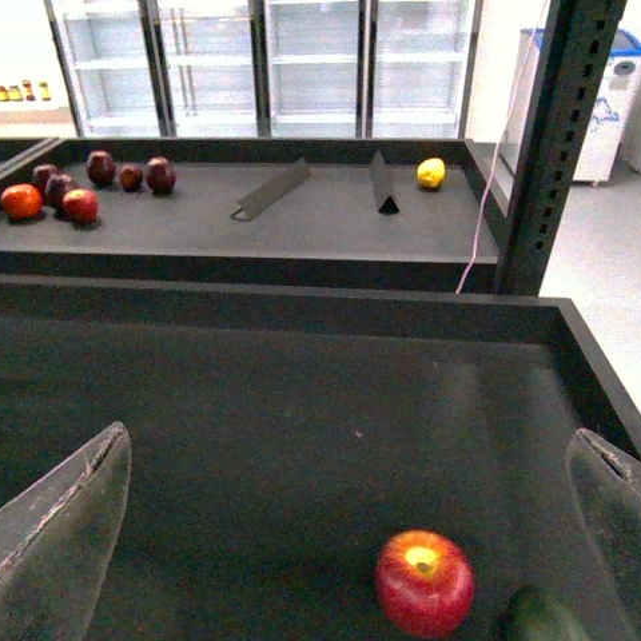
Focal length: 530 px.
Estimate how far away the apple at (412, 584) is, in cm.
43.6
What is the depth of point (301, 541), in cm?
52.7
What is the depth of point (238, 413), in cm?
68.0
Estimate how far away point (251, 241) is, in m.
1.093
